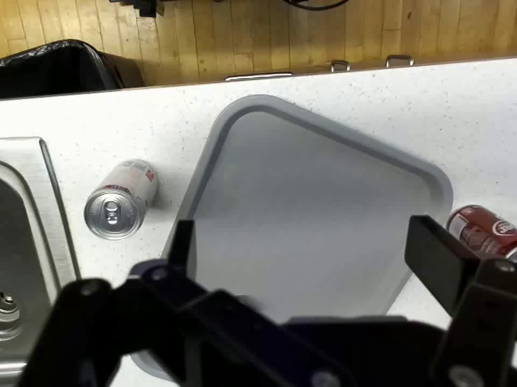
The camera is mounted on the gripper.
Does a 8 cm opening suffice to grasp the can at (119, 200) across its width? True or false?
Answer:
true
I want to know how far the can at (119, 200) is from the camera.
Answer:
approx. 37.1 cm
